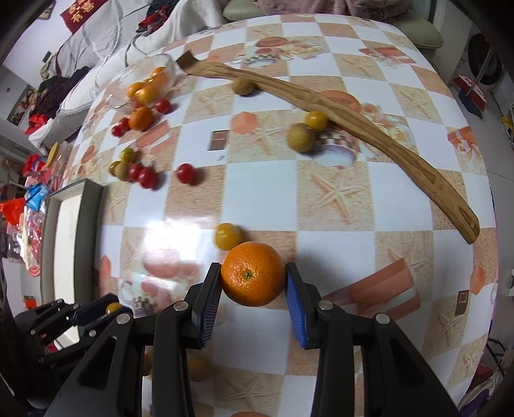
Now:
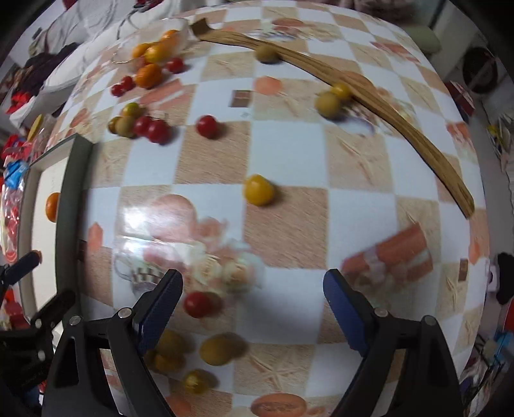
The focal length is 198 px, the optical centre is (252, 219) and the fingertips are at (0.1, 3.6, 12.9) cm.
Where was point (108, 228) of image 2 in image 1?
[114, 261]
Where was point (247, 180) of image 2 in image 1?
[217, 228]
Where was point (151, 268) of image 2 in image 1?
[148, 297]
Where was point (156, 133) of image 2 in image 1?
[146, 180]
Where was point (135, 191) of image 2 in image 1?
[134, 231]
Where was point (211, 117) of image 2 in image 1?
[189, 165]
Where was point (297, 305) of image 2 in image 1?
[265, 338]
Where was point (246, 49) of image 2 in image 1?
[227, 82]
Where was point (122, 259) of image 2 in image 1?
[126, 288]
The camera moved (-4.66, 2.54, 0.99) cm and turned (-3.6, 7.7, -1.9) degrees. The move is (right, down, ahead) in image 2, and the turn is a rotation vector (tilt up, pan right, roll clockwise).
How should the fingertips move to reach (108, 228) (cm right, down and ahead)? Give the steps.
In image 1: (114, 261)
Lens distortion: too large to triangulate
Estimated depth ~ 16.7 cm
Right of the camera ~ -15.1 cm
Down from the camera ~ 1.0 cm
From the fingertips = (right, down, depth) - fingertips = (-15.1, 1.0, 16.7) - (0.1, 3.6, 12.9) = (-15.2, -2.6, 3.8) cm
Between the fingers? no
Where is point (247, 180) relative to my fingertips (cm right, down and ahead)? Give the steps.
In image 1: (217, 228)
Lens distortion: small
With the camera's turn undone = (217, 228) rotated by (3.6, -7.7, 1.9) degrees = (189, 214)
Disparity in x = 189 - 247 = -58 px
Pixels from centre = 189 - 252 = -63 px
Depth = (focal length * move right - pixels from centre * move ahead) / disparity = (198 * (-4.66) - (-63) * 0.99) / (-58) = (-922.68 - (-62.37)) / (-58) = -860.31 / (-58) = 14.8 cm
Right of the camera = (x - centre x) * depth / focal length = (247 - 252) * 14.8 / 198 = -0.4 cm
Down from the camera = (y - centre y) * depth / focal length = (180 - 219) * 14.8 / 198 = -2.9 cm
From the fingertips = (right, down, depth) - fingertips = (-0.4, -2.9, 14.8) - (0.1, 3.6, 12.9) = (-0.5, -6.5, 1.9) cm
Between the fingers? no
